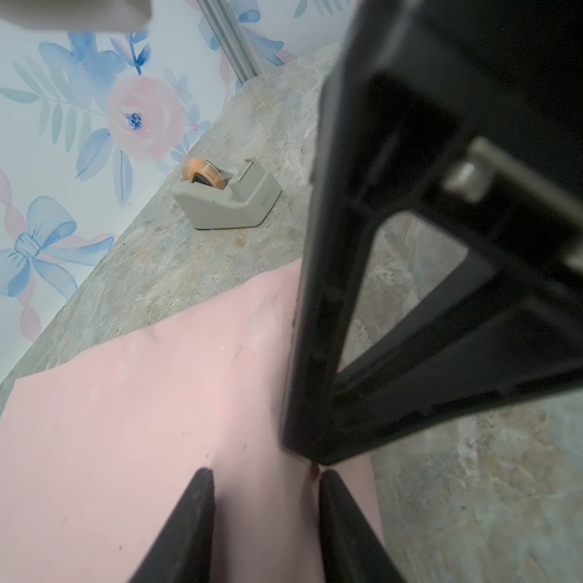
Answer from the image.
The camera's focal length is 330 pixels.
With depth held fixed, what translation aligns the gripper with the small beige tape dispenser in centimetres?
=> left by 3.8 centimetres, up by 2.8 centimetres
What side-to-side motion aligns the claw with the paper at (x=165, y=403) in centimetres?
=> left by 4.0 centimetres
would 10 centimetres of forward travel leave the gripper short of the small beige tape dispenser
=> yes
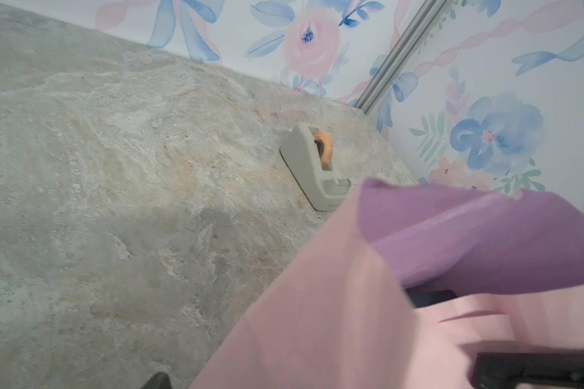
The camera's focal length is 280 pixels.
With depth held fixed, what translation aligns the gripper with the small beige tape dispenser in centimetres?
=> right by 4.1 centimetres, up by 0.5 centimetres
would 50 centimetres of forward travel leave the gripper short of the small beige tape dispenser
=> no
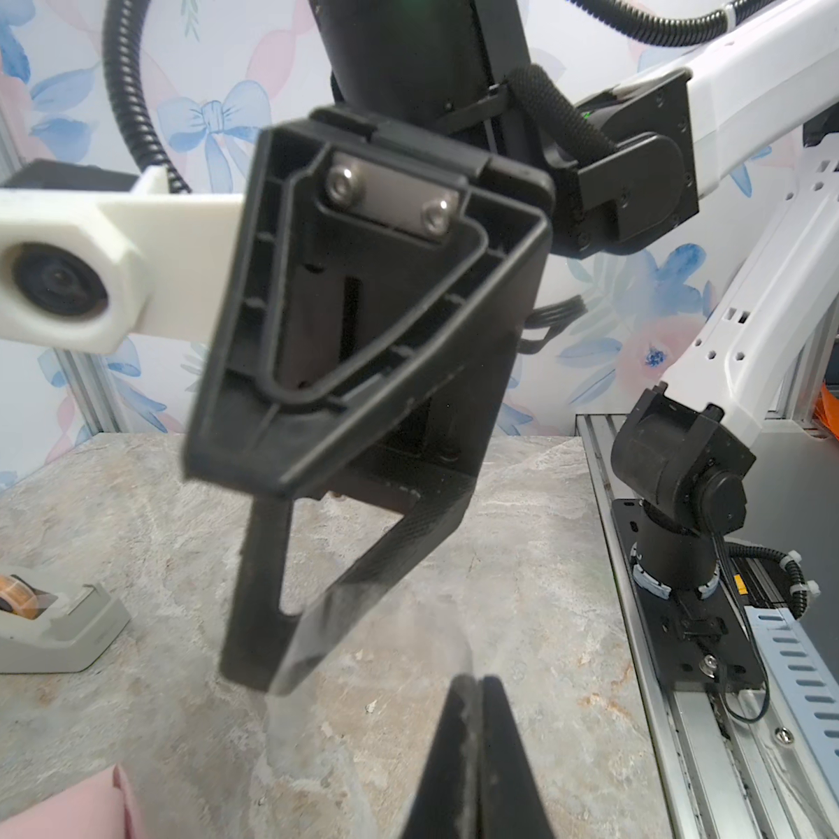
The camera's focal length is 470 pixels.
would 31 centimetres of forward travel leave the gripper short of the small beige tape dispenser
=> no
